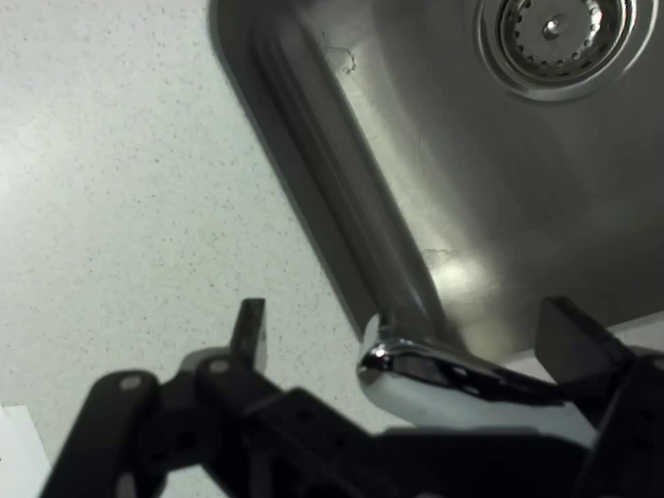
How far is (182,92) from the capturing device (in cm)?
28.8

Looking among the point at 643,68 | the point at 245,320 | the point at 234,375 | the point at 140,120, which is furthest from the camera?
the point at 643,68

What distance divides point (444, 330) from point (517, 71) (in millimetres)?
207

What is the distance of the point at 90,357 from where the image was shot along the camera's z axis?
0.36m

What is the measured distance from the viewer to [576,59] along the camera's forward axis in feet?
1.28

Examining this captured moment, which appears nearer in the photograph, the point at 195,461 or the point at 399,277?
the point at 195,461

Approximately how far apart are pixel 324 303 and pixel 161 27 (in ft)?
0.60

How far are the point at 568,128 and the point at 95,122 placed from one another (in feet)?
1.10

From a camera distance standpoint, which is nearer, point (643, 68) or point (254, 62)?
point (254, 62)

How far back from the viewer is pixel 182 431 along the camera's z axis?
11.1cm

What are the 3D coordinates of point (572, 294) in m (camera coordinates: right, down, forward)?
(0.185, 0.036, 0.405)

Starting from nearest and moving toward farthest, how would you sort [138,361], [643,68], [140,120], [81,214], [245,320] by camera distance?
[245,320], [140,120], [81,214], [138,361], [643,68]

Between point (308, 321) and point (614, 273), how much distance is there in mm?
245

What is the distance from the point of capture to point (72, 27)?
0.29 m

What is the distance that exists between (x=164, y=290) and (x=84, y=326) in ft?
0.25

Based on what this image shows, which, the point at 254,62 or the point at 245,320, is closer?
the point at 245,320

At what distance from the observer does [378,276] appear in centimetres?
41.5

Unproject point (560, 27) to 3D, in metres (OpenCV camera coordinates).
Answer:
(0.169, -0.165, 0.390)

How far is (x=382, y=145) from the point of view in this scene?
42.0 cm

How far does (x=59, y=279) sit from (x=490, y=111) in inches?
13.52

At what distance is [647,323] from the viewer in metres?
0.27

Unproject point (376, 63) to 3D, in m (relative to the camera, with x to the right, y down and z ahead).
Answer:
(0.035, -0.147, 0.405)

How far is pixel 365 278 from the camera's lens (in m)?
0.41
